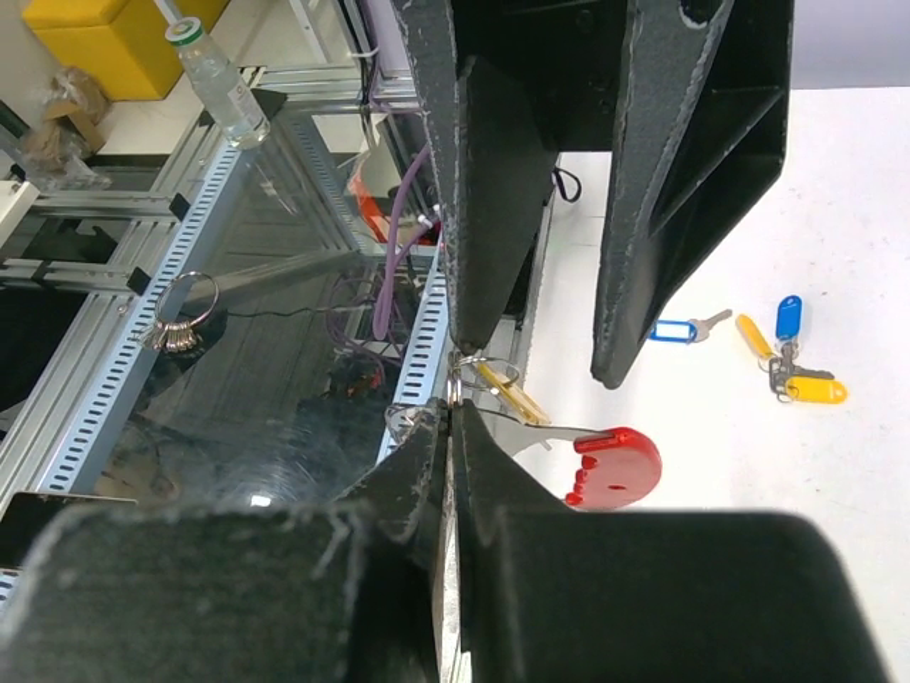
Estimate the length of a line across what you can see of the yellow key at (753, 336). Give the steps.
Physical span: about 4.9 cm
Opposite edges: (739, 315), (768, 359)
Span in pixels = sqrt((768 - 739)^2 + (359 - 315)^2) = 53 px
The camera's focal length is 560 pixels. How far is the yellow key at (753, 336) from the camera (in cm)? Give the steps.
Distance from the camera = focal length * physical span / span in pixels = 560 * 4.9 / 53 = 51.8 cm
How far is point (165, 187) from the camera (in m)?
0.790
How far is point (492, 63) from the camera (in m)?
0.139
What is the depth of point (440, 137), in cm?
13.8
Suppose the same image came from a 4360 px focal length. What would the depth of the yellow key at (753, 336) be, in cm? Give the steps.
Distance from the camera = focal length * physical span / span in pixels = 4360 * 4.9 / 53 = 403.1 cm
